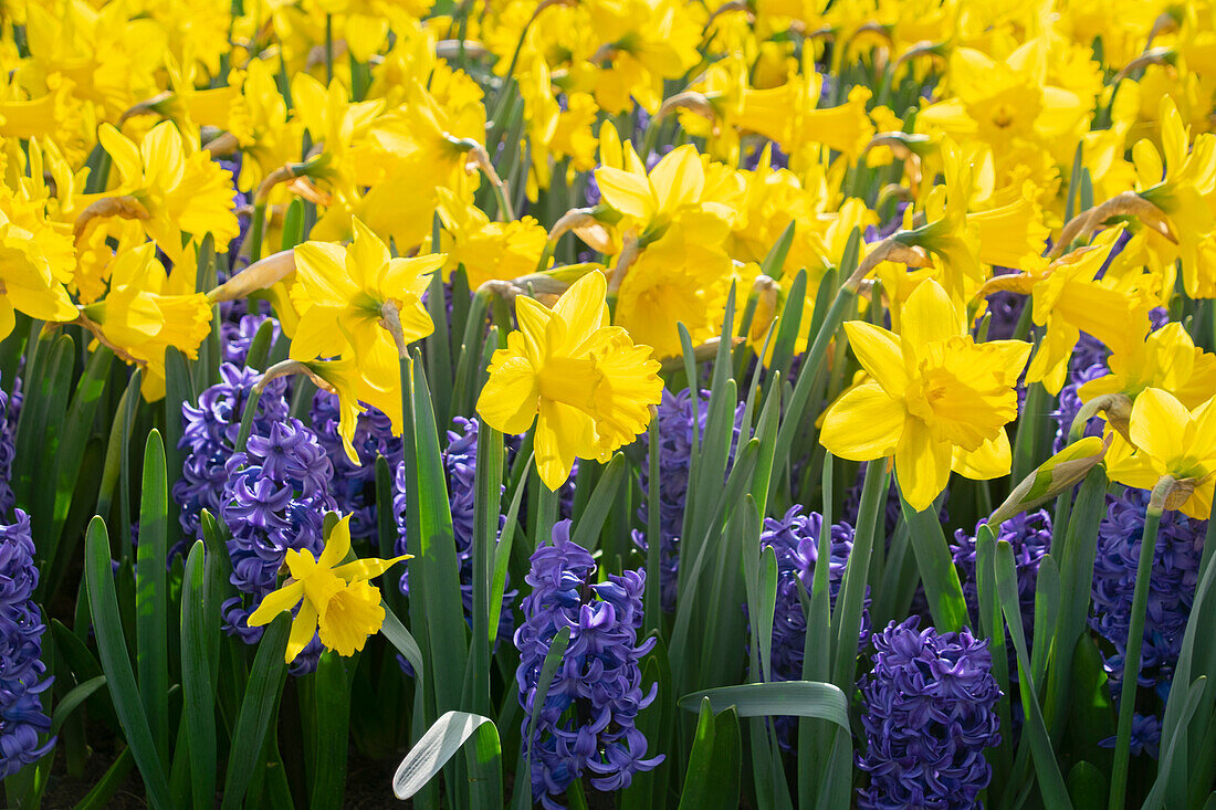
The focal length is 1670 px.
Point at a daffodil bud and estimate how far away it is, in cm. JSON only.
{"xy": [1054, 476], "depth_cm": 79.6}
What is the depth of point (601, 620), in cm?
77.0
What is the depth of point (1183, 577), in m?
0.89
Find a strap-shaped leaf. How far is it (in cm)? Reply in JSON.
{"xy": [777, 701], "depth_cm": 78.7}
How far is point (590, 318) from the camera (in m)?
0.75
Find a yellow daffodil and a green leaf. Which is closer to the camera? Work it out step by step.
Yellow daffodil: pixel (928, 399), depth ≈ 72.6 cm
Green leaf: pixel (433, 545), depth ≈ 80.9 cm
Depths: 72.6 < 80.9
Closer to the camera: yellow daffodil
